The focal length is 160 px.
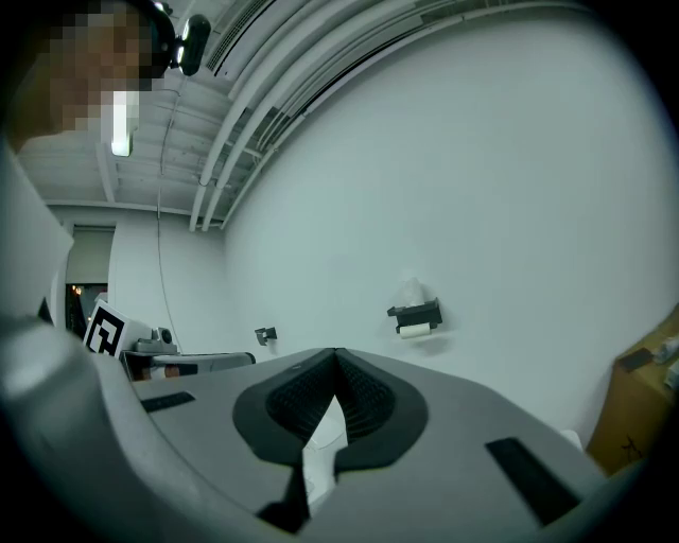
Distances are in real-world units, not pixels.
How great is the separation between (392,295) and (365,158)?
0.710 metres

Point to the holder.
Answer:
(415, 314)

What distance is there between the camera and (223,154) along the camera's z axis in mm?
1364

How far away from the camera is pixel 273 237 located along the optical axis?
1261mm

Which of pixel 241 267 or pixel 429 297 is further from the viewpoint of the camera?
pixel 241 267

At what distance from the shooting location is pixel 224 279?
207.9 cm

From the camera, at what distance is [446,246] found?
53.7 cm

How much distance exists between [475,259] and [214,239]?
298.4 cm

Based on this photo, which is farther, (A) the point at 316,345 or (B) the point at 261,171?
(B) the point at 261,171

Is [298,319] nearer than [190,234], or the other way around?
[298,319]

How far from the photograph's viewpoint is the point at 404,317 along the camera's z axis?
603 millimetres

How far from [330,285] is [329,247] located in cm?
21.3

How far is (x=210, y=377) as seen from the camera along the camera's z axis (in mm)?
55

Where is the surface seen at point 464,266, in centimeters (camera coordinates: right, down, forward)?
(46.4, -0.7, 49.6)

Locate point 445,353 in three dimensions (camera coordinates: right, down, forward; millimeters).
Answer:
(428, 338, 521)

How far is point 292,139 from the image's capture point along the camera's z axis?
1174 millimetres

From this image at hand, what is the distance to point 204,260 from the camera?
6.394ft

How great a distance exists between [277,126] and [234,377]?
175.2 cm
